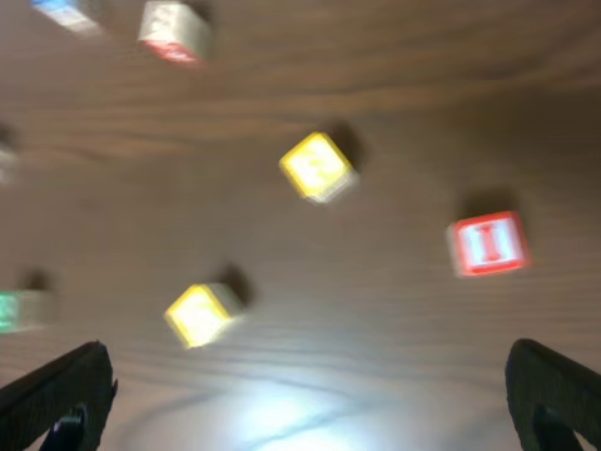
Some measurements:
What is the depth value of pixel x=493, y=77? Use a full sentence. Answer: In camera coordinates, pixel x=493, y=77 has a depth of 0.248 m.
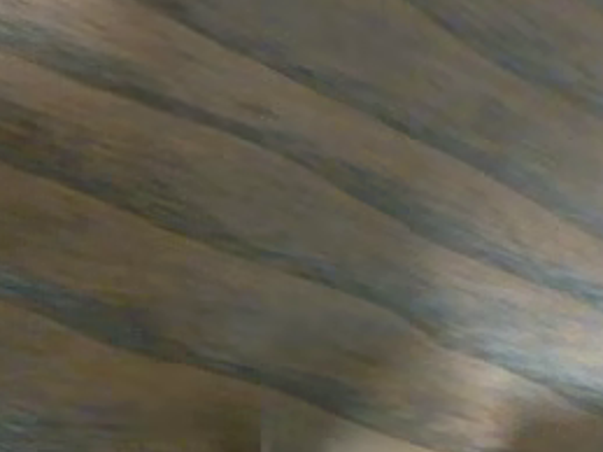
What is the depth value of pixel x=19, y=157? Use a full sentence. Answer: In camera coordinates, pixel x=19, y=157 has a depth of 0.076 m.
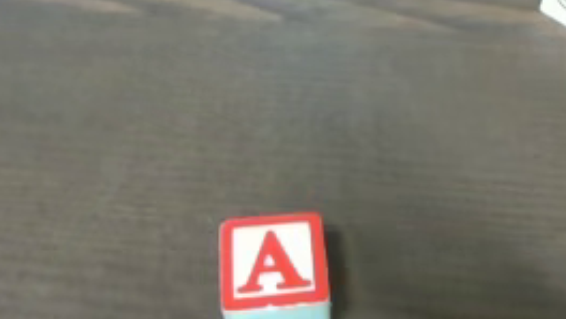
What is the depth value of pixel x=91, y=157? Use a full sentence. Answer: In camera coordinates, pixel x=91, y=157 has a depth of 0.267 m.
